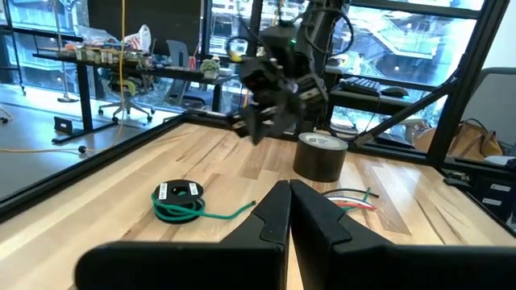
Query: Suppose I rotate this shot 90° counterclockwise to make it portrait. Will the small spool located at [321, 149] sit higher or lower in the frame than the black spool located at [167, 194]?
Result: higher
Query: Drawing a vertical line through the small spool located at [321, 149], how many of the black spool located at [167, 194] and the small spool located at [321, 149] lie strictly to its left in the picture: none or one?
Result: one
Query: In a NumPy image array indexed as img[row, col] with row 0 at the top, is the row index of the small spool located at [321, 149] smaller than that of the black spool located at [167, 194]?
Result: yes
